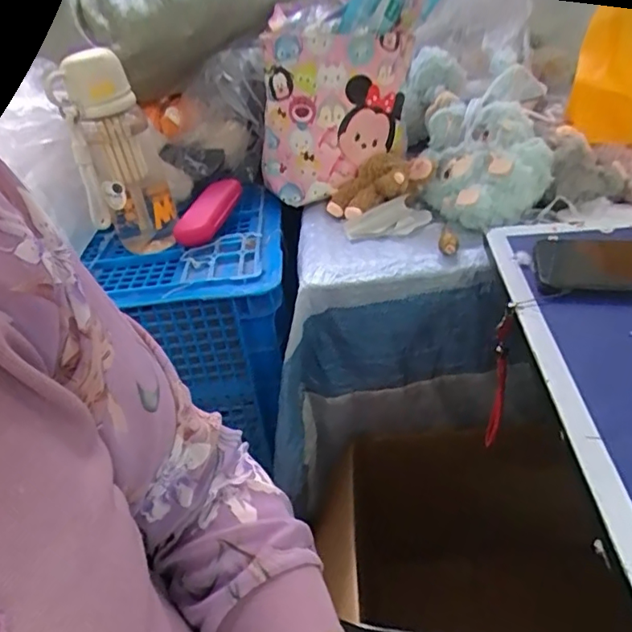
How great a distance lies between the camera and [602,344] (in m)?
0.434

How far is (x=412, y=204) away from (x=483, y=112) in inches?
5.49

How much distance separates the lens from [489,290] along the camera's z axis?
0.602 meters

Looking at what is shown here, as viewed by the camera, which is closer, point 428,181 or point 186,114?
point 428,181

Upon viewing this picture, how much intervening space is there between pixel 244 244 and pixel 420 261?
207mm

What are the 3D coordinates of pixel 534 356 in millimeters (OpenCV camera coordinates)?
(166, 31, 429)

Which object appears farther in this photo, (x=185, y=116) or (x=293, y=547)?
(x=185, y=116)

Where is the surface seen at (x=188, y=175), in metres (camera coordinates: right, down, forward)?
(-0.170, -0.187, 0.751)

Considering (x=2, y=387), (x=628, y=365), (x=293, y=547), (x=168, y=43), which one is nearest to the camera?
(x=2, y=387)

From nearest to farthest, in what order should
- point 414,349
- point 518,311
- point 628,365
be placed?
1. point 628,365
2. point 518,311
3. point 414,349

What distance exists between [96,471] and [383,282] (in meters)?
0.410

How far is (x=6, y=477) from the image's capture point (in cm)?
19.8

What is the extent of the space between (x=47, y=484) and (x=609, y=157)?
67.7 centimetres

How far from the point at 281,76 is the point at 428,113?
0.214 metres

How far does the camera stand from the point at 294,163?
70.6 cm

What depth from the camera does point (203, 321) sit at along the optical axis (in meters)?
0.635

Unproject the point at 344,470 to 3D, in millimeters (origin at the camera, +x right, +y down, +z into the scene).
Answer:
(35, 190, 693)

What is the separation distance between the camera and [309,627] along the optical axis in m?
0.292

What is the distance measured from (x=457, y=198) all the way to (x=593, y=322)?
0.237m

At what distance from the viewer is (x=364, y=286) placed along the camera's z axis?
59.4 centimetres

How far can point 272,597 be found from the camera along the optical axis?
0.299 metres

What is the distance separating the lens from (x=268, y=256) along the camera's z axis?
2.124 feet

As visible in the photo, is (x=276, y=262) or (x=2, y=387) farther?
(x=276, y=262)
